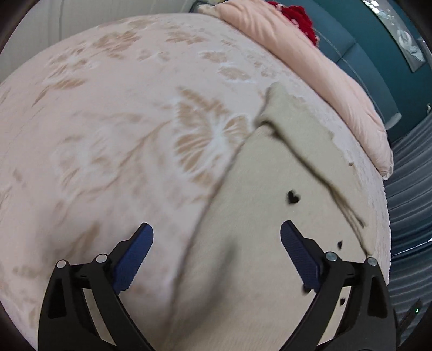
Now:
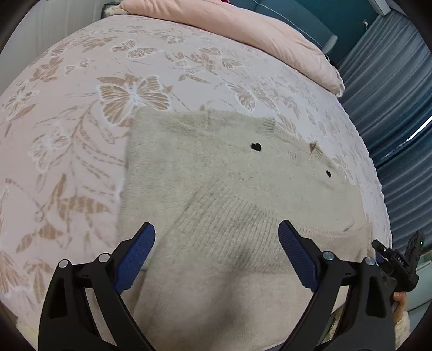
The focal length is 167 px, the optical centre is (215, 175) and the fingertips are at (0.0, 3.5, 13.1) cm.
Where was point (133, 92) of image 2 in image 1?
[218, 131]
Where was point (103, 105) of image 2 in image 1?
[176, 134]
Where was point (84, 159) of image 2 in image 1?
[132, 215]
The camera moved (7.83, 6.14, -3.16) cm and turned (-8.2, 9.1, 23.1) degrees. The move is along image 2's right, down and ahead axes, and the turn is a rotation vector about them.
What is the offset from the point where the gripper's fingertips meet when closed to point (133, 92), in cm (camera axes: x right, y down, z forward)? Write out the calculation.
Same point in image 1: (218, 131)
Lens distortion: too large to triangulate
Depth ~ 22.0 cm
Right of the camera ~ -13.2 cm
Down from the camera ~ -13.4 cm
From the fingertips = (right, down, depth) - fingertips = (-13.2, -13.4, 22.0) - (0.0, 3.5, 13.1) = (-13.2, -16.9, 8.9) cm
If I closed now, would that point be between the fingertips? no
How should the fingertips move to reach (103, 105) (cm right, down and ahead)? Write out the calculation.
Same point in image 1: (176, 134)
Lens distortion: too large to triangulate
Depth ~ 18.5 cm
Right of the camera ~ -16.3 cm
Down from the camera ~ -10.2 cm
From the fingertips = (right, down, depth) - fingertips = (-16.3, -10.2, 18.5) - (0.0, 3.5, 13.1) = (-16.3, -13.7, 5.4) cm
If I closed now, would that point be between the fingertips? no
